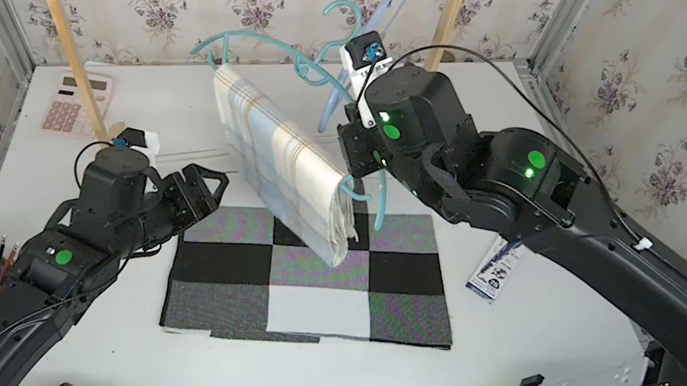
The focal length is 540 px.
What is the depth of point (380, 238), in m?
0.95
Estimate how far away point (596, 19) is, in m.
1.09
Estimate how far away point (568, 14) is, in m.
1.15
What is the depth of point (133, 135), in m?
0.69
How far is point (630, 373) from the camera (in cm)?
52.0
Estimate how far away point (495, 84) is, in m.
0.54
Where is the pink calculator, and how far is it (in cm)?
(66, 113), 111.7 cm
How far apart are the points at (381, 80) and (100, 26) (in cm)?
87.9
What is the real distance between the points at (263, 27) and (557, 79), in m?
0.68
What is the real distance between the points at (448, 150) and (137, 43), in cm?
92.5
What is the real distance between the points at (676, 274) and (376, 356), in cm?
52.3
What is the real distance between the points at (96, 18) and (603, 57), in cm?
105.4
